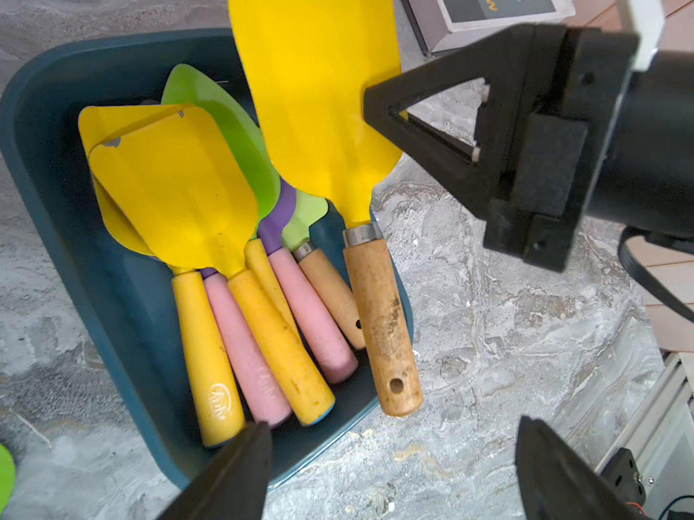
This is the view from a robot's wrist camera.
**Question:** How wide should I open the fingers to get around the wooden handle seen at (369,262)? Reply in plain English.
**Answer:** The physical width of the wooden handle seen at (369,262) comes out to 2.0 cm.

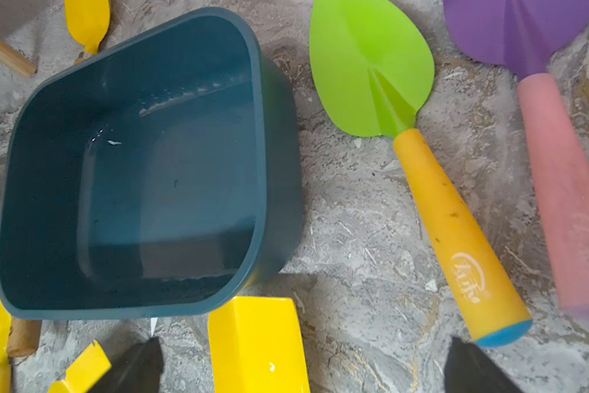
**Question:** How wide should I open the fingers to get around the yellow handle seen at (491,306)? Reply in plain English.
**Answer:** The physical width of the yellow handle seen at (491,306) comes out to 2.3 cm.

